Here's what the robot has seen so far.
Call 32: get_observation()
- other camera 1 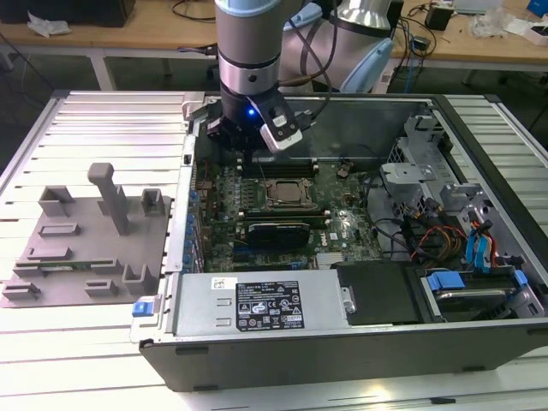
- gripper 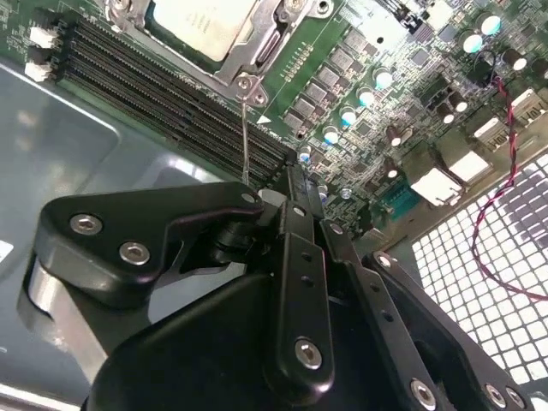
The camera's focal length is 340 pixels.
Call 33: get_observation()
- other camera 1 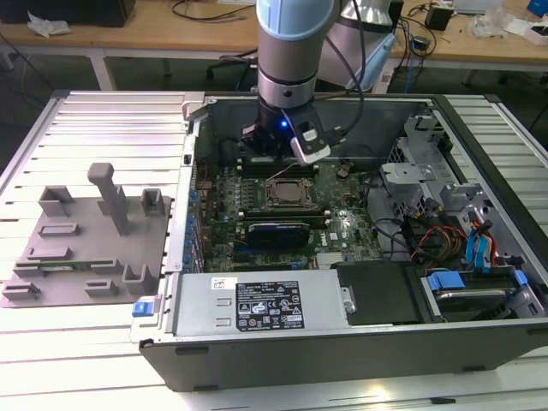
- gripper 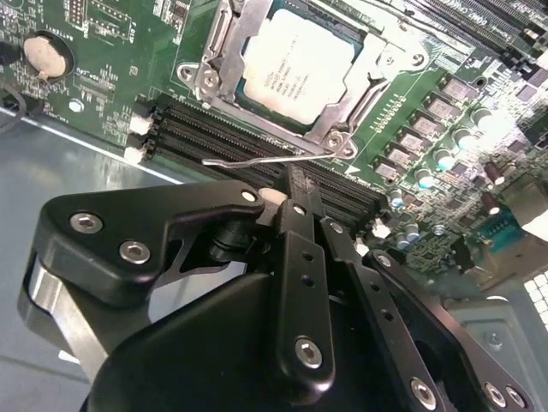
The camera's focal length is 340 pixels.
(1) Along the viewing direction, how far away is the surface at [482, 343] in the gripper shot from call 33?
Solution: 7.0 in
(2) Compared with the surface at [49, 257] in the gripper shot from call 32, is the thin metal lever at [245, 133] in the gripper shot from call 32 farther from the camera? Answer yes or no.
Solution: Yes
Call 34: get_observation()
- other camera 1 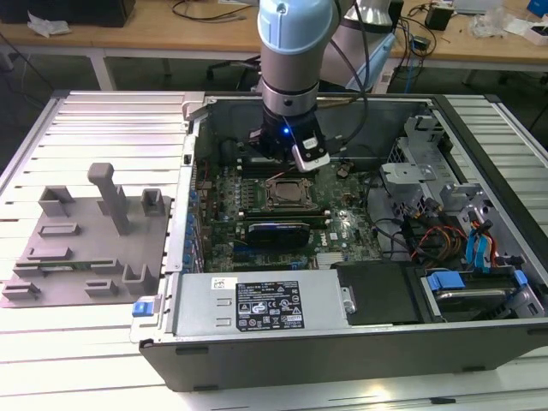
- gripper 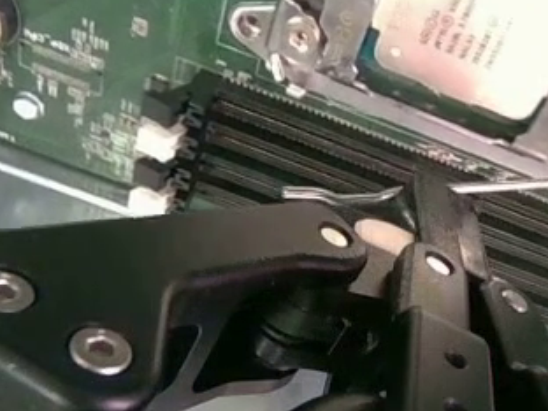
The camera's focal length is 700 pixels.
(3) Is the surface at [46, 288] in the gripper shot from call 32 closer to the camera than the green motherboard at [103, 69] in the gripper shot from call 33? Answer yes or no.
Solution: Yes
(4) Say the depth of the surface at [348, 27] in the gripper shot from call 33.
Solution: 5.7 in
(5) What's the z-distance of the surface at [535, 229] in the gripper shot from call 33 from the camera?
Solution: 6.9 in
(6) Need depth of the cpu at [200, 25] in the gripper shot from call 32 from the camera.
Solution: 6.5 in
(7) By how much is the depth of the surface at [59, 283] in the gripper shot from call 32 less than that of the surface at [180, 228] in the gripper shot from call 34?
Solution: 1.2 in
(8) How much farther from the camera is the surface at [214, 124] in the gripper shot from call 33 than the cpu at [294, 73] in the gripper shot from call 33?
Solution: 1.1 in
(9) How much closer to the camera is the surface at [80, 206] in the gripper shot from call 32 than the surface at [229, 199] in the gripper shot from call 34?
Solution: 4.9 in
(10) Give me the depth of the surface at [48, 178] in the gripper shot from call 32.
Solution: 6.5 in
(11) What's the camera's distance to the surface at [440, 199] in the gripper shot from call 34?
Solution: 5.6 in
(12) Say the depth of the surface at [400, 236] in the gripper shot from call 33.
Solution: 8.9 in
